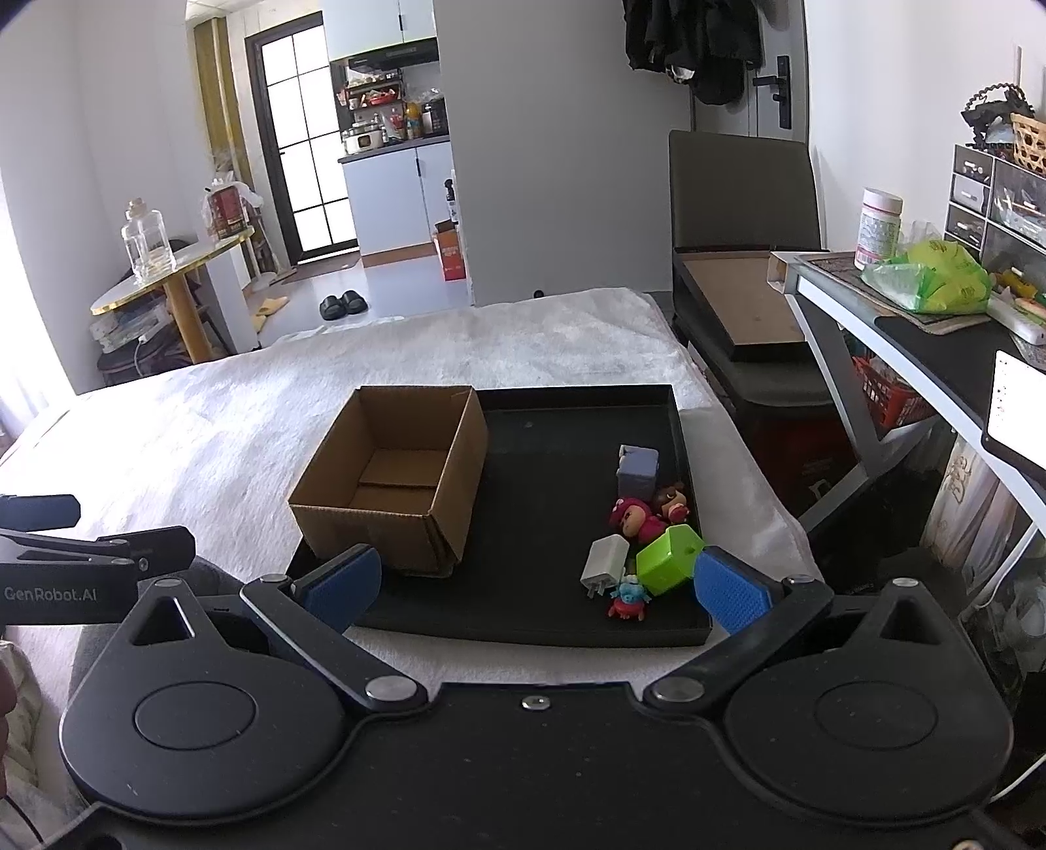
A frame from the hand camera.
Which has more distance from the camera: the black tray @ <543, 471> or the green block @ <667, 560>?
The black tray.
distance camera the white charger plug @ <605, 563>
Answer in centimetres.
41.7 cm.
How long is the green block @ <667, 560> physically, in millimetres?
65 mm.
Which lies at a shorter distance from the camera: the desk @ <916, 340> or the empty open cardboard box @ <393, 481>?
The desk.
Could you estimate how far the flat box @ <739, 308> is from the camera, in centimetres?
81.4 cm.
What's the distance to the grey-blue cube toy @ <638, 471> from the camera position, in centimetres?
48.1 cm.
